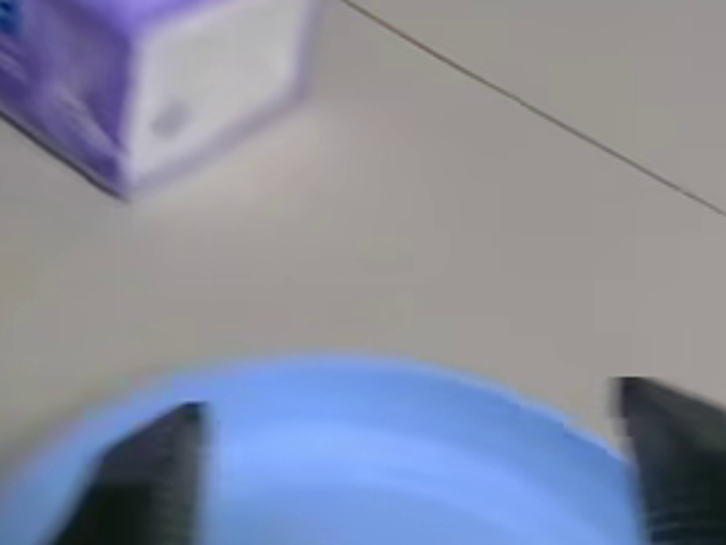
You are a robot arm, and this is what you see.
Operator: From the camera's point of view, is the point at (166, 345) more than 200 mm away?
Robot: Yes
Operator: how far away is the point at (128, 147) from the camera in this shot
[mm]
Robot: It's about 336 mm away.
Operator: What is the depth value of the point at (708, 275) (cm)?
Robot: That's 39.6 cm.
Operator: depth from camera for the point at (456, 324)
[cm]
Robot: The camera is 34.4 cm from the point at (456, 324).
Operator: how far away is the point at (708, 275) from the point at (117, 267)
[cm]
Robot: 21.4 cm or so.
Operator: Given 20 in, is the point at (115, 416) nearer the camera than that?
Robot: Yes
